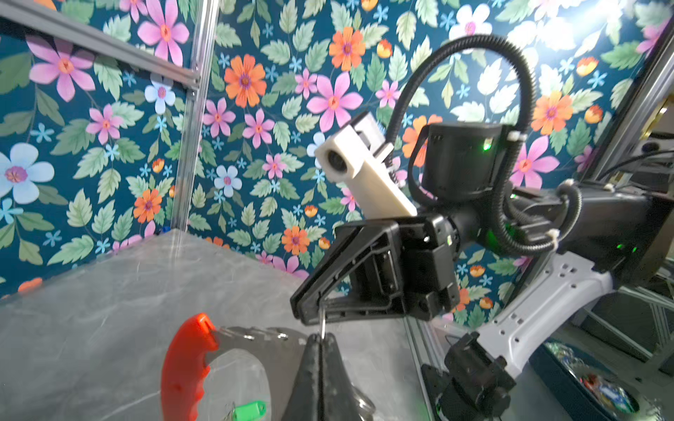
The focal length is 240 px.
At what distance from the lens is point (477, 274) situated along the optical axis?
2.213ft

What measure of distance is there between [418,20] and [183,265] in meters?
0.773

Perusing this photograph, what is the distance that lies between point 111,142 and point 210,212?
30.4 centimetres

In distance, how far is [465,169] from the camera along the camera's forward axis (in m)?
0.201

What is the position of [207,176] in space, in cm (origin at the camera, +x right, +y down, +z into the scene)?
(-35.2, -10.3, 71.7)

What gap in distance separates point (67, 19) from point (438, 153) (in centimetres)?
53.0

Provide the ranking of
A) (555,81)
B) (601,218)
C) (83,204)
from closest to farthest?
(601,218) < (83,204) < (555,81)

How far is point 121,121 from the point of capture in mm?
490

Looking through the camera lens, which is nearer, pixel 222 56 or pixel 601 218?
pixel 601 218

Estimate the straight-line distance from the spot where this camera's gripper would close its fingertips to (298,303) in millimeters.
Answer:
61

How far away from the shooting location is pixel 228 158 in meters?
0.694

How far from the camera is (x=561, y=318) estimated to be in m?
0.342

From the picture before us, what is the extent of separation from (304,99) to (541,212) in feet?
1.808

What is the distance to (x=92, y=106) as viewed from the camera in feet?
1.413

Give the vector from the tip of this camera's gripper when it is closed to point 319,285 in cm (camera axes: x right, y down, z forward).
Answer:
(-0.2, -0.6, 6.3)

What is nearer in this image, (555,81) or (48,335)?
(48,335)

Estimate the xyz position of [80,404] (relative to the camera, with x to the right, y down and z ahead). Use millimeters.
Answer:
(-295, 219, 286)

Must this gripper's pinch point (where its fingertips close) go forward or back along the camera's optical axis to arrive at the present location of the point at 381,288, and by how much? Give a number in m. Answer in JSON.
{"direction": "forward", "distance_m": 0.083}

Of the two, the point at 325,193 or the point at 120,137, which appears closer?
the point at 120,137

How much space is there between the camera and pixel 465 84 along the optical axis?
1.853 feet

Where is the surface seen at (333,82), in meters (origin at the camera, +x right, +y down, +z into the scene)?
(0.026, -0.314, 0.606)

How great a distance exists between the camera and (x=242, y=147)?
0.681 meters

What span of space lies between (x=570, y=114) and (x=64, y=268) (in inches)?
44.75

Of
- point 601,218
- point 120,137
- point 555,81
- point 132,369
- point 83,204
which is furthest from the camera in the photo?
point 555,81

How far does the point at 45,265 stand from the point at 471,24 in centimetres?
98.4

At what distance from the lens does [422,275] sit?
0.169m

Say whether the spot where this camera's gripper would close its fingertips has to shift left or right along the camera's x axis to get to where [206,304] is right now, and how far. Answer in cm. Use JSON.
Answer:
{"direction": "left", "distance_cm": 23.9}
